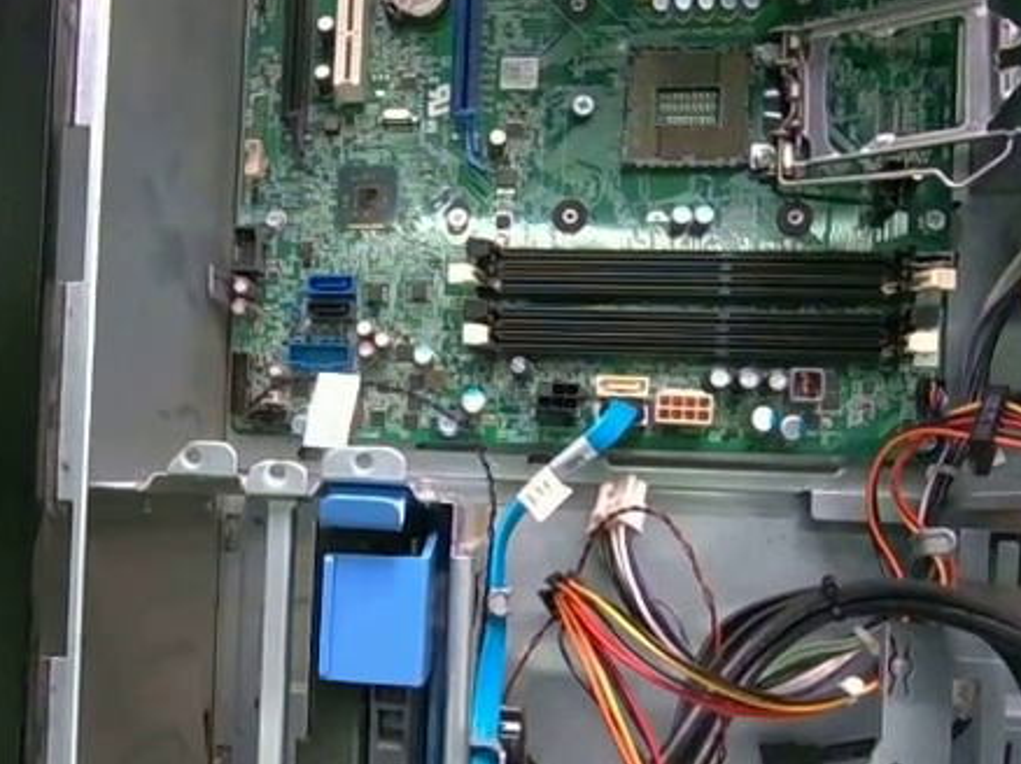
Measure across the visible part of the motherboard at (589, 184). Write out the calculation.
Actual size ≈ 24.5 cm
Edges: (241, 174), (957, 195)
Size in the image = √((957 − 241)² + (195 − 174)²) = 716 px
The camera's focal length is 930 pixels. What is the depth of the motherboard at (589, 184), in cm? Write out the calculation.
Distance from the camera = focal length × actual size / size in the image = 930 × 24.5 / 716 = 31.8 cm
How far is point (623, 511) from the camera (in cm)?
30.2
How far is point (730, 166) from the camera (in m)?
0.313
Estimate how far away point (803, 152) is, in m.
0.307
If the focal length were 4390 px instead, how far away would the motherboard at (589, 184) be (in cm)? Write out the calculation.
Distance from the camera = focal length × actual size / size in the image = 4390 × 24.5 / 716 = 150.2 cm
